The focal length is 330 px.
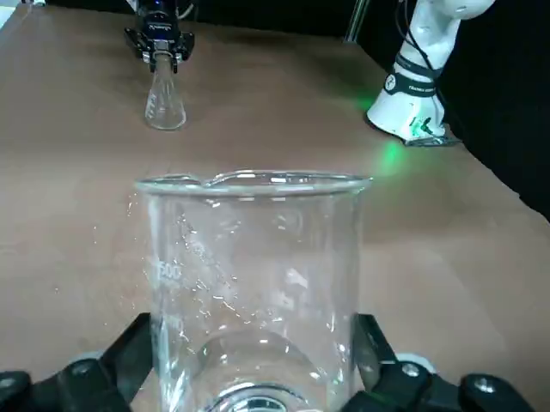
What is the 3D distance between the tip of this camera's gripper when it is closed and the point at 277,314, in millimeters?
23

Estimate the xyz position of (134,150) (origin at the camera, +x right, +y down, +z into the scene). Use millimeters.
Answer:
(-279, -118, 654)

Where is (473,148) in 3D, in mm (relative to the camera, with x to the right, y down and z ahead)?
(539, -169, 904)

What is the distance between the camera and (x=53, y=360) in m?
0.375

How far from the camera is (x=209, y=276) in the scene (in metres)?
0.163

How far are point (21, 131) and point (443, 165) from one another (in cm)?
92.9

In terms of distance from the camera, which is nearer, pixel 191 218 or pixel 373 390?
pixel 373 390

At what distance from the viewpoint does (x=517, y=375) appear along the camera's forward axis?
464mm

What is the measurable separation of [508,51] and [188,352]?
98.1 cm

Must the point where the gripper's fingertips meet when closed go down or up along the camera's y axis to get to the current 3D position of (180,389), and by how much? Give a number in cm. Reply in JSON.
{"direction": "down", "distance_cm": 3.2}

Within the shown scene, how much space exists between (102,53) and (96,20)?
0.260m

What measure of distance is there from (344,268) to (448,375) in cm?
35.3

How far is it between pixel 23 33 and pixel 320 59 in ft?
2.954

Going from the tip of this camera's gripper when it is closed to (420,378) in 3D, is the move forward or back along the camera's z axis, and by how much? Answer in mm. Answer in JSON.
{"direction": "back", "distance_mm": 64}

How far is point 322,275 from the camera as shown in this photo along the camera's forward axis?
19.2cm

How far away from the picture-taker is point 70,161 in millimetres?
600

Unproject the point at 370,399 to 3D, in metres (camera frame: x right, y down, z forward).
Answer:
(0.022, 0.044, 0.077)

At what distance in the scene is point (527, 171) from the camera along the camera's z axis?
30.61 inches

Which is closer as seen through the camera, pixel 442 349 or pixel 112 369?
pixel 112 369

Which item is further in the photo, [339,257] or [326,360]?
[339,257]

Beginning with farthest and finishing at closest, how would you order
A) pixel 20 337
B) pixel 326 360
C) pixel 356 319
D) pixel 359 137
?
pixel 359 137 > pixel 20 337 > pixel 326 360 > pixel 356 319

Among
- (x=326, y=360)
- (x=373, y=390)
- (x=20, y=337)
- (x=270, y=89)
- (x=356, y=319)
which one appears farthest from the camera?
(x=270, y=89)

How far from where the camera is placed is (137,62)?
91.9 centimetres

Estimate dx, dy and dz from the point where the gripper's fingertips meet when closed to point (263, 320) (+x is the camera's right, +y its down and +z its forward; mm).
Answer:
(1, 7, 18)

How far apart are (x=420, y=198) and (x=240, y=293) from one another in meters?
0.640

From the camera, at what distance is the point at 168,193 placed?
0.486ft

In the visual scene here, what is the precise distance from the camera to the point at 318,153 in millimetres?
764
